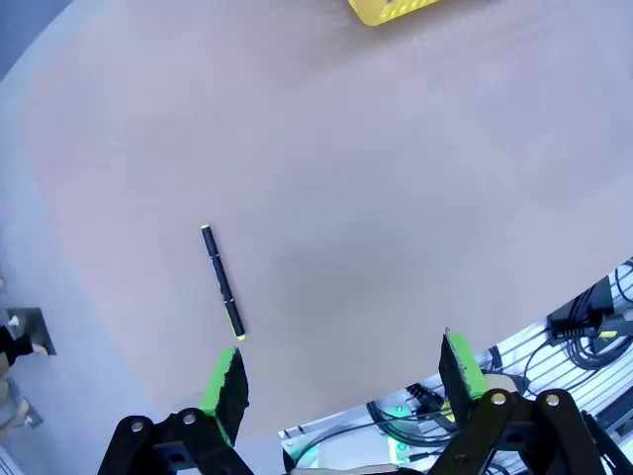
Estimate the camera's range to the pen at (223,283). (Unit: meters)
Answer: 0.377 m.
Estimate the distance between the camera and the spot at pixel (283,103). (Unit: meters)
Answer: 0.339 m.
Find the depth of the spot at pixel (316,174). (Unit: meters)
Answer: 0.351 m.
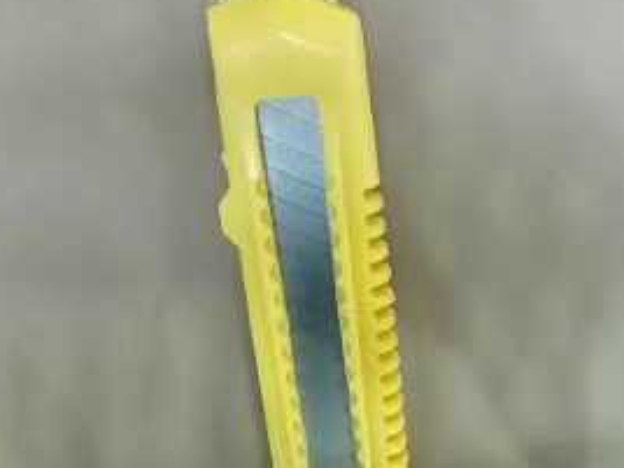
Estimate the camera's range to the knife at (324,390). (Unit: meters)
Answer: 0.137 m.
Estimate the distance between the camera and the spot at pixel (215,145). (Unit: meters)
Answer: 0.133 m.
Find the depth of the spot at pixel (22,140). (Unit: meters)
Answer: 0.133 m.
